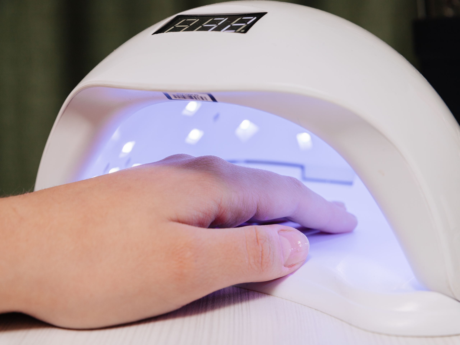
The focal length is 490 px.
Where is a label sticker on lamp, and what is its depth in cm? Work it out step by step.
Position in the image: (190, 96)
Endpoints: (164, 95), (215, 99)
Apparent size = sqrt((215 - 164)^2 + (99 - 95)^2) = 51 px
Actual size: about 2.0 cm
Depth = focal length * actual size / apparent size = 490 * 2.0 / 51 = 19.2 cm
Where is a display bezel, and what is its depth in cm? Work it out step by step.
Position in the image: (192, 16)
Endpoints: (152, 34), (267, 13)
Apparent size = sqrt((267 - 152)^2 + (34 - 13)^2) = 117 px
Actual size: about 5.5 cm
Depth = focal length * actual size / apparent size = 490 * 5.5 / 117 = 23.0 cm
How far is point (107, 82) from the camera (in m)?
0.211
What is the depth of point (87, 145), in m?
0.254
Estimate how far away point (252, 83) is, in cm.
17.9
